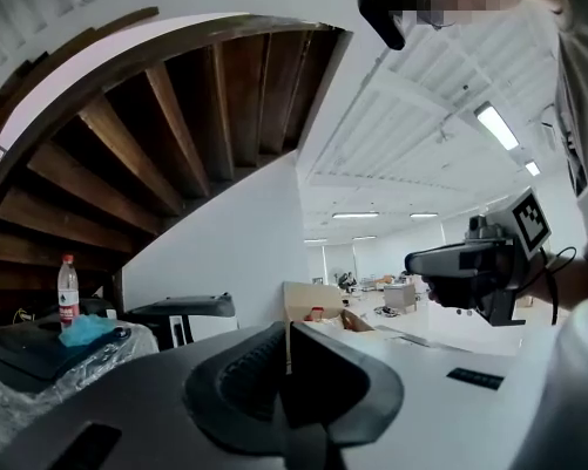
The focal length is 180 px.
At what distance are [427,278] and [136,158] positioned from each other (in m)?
1.168

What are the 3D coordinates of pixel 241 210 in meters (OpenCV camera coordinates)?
(-0.484, -0.227, 1.572)

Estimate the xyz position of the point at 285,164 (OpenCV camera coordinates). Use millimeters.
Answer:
(-85, -749, 1797)

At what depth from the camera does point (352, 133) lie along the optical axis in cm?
176.9

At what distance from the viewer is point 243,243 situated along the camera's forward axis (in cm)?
153.7

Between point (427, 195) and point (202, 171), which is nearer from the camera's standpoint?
point (202, 171)

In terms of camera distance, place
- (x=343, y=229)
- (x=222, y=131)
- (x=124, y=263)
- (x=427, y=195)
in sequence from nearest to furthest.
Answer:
(x=222, y=131) < (x=124, y=263) < (x=427, y=195) < (x=343, y=229)

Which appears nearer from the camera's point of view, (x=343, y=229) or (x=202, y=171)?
(x=202, y=171)

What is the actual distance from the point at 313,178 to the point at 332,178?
0.320 m

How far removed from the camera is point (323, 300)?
155.6 centimetres

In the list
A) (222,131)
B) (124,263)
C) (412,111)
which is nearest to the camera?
(222,131)

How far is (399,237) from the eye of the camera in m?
5.600

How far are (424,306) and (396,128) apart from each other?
4654mm

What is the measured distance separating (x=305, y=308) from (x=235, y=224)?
0.965m

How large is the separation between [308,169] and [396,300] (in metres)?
4.221

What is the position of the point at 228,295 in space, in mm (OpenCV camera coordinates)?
(-459, 431, 1162)

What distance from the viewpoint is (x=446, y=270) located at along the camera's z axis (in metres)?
0.150

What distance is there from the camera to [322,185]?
103.26 inches

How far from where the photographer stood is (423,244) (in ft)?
16.377

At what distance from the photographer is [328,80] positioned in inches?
38.03

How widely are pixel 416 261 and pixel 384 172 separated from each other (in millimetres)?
3032

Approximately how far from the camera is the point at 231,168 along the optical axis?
134.9cm

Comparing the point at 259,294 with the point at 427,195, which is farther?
the point at 427,195
